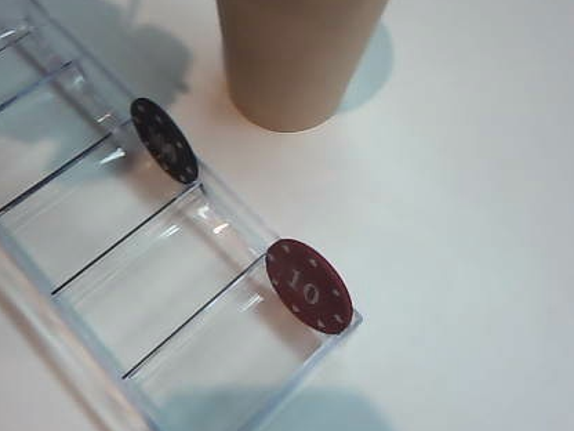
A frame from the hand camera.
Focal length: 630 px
<question>Tell me the distance from the viewpoint to the spot at 387,361. Use centimetres.</question>
<answer>Looks like 23.2 centimeters.</answer>
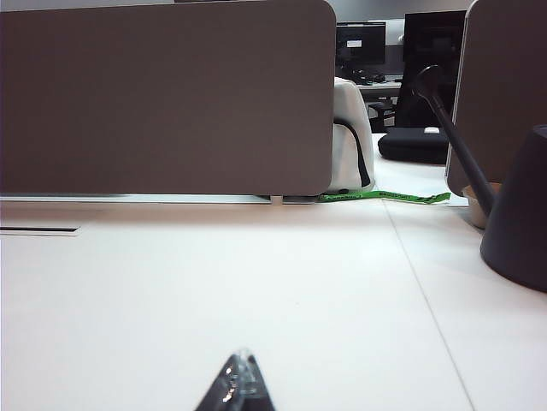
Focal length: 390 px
<question>Tell me the distance from the viewpoint to the spot at 242,12. Use centimetres.</question>
<answer>Looks like 60.6 centimeters.</answer>
